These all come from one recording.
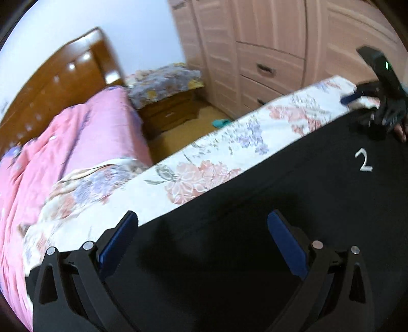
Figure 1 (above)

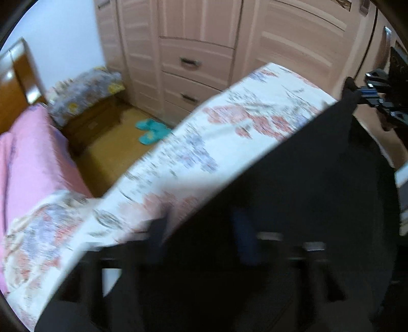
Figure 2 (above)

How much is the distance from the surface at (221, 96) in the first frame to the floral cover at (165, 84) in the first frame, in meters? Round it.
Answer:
My estimate is 0.43 m.
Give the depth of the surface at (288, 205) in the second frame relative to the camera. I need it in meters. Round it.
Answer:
The depth is 0.14 m.
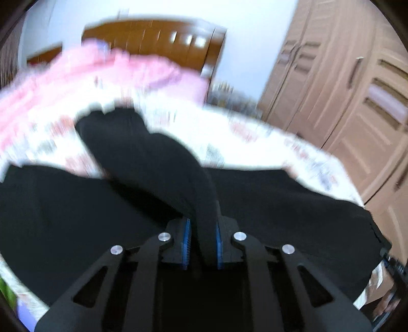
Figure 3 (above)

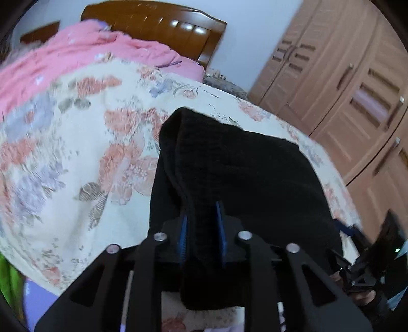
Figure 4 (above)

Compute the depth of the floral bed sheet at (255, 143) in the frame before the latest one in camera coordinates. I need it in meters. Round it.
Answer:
Around 0.37 m.
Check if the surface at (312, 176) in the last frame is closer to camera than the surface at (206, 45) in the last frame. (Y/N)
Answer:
Y
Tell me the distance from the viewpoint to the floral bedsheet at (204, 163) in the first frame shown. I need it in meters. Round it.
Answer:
0.19 m from the camera.
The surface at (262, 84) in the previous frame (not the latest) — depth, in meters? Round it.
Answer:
That's 1.52 m.
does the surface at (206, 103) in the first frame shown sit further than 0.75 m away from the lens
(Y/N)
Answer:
Y
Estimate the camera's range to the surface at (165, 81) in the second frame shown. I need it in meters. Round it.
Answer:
0.76 m from the camera.
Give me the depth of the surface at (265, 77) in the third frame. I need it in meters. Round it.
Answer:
Roughly 1.45 m.
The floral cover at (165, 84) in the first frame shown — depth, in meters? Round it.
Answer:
The floral cover at (165, 84) in the first frame shown sits about 0.98 m away.
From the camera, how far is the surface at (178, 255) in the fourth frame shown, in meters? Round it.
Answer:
0.07 m or so.
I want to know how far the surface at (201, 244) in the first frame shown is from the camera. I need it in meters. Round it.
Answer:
0.13 m, roughly.
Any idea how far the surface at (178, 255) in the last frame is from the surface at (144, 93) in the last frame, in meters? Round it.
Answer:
The distance is about 0.35 m.
